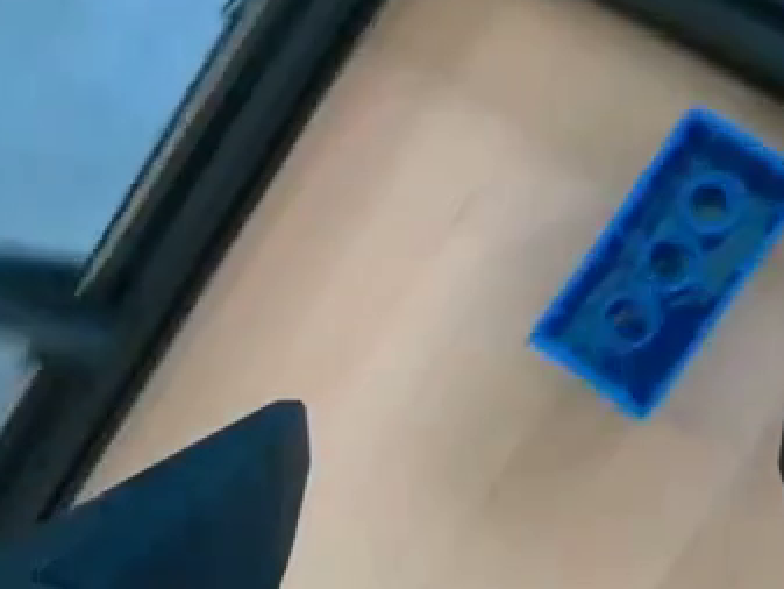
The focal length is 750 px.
- grip width for the loose blue brick: 3.1 centimeters
- the black frame rail distance to camera: 18.7 centimeters
- the loose blue brick tip-to-tip length: 6.5 centimeters
- viewer distance to the loose blue brick: 17.2 centimeters
